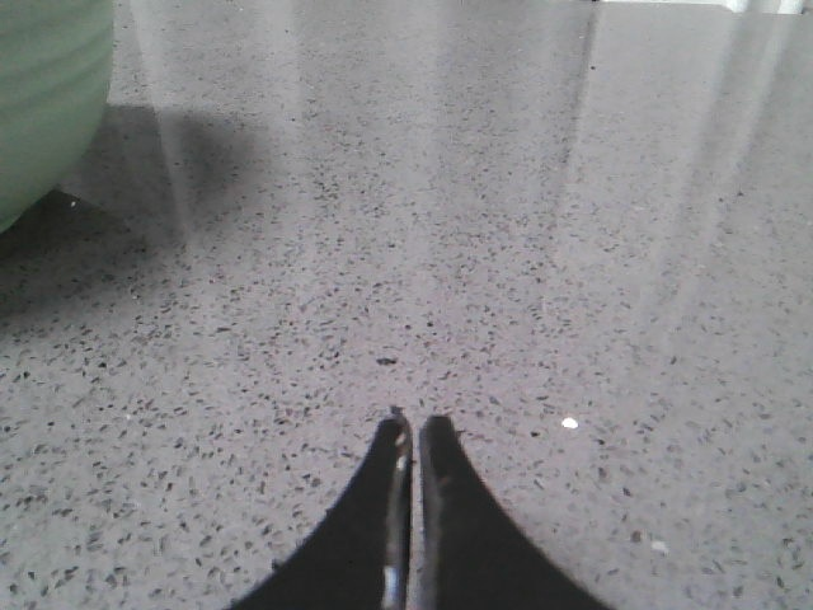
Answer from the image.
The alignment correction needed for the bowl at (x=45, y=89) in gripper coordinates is 0.110 meters left and 0.062 meters up.
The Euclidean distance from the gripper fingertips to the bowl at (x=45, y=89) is 0.162 meters.
